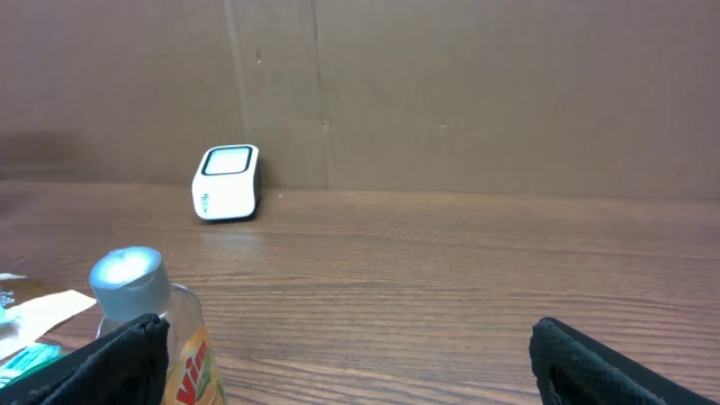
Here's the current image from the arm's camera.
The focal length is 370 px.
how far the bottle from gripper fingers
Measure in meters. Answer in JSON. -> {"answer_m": 0.125}
